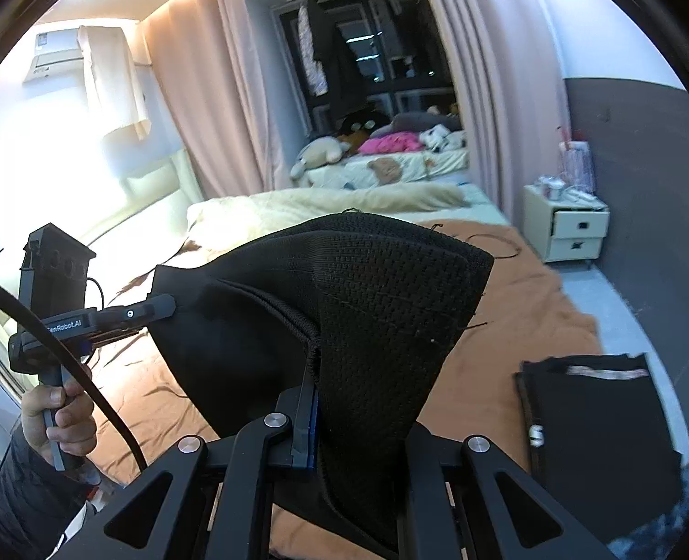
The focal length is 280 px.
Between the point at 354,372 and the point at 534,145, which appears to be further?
the point at 534,145

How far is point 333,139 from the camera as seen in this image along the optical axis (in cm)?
171.6

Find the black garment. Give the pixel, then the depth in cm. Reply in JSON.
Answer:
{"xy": [373, 334], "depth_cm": 7.2}

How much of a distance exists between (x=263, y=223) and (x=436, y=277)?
1289mm

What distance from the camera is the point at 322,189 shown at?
1.365 metres

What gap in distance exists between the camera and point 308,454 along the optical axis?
66 mm

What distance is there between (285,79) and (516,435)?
7.830ft

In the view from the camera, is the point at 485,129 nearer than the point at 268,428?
No

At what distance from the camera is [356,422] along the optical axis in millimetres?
75

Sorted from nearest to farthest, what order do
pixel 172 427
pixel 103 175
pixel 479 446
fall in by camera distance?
1. pixel 479 446
2. pixel 172 427
3. pixel 103 175

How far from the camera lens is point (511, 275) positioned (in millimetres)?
700

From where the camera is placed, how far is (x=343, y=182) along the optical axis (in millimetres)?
1649

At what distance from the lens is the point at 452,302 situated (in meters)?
0.063

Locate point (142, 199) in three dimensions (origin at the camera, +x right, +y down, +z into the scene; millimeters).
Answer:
(-1200, -503, 1374)

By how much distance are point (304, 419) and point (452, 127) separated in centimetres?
198.7

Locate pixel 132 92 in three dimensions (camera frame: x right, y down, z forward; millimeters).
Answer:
(-1351, -1256, 1183)

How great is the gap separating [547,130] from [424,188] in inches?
37.01

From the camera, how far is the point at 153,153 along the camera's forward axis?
146.6 cm
